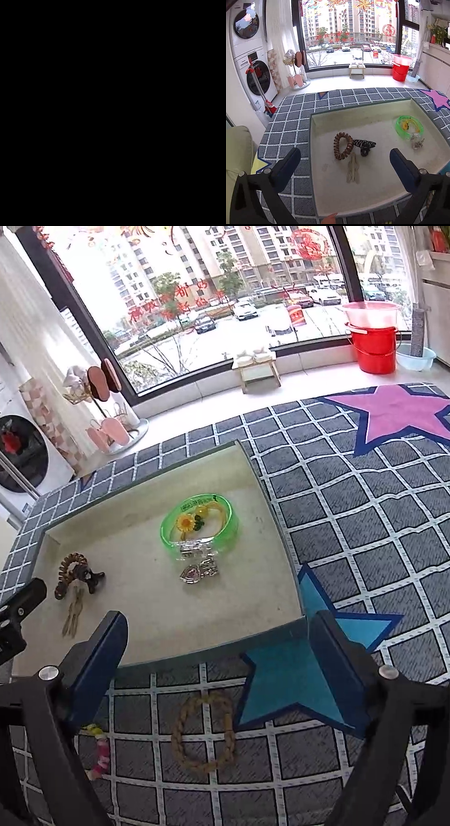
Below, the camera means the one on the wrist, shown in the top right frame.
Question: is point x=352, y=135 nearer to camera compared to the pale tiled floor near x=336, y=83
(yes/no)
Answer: Yes

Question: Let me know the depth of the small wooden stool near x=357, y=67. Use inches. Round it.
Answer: About 64 in from the camera.

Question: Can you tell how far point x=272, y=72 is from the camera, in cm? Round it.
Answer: 138 cm, roughly.

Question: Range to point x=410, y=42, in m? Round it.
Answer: Somewhere near 1.37 m.

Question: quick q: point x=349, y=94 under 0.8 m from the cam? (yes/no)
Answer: Yes

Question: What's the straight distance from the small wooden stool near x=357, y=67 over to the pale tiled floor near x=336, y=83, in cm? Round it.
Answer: About 44 cm.

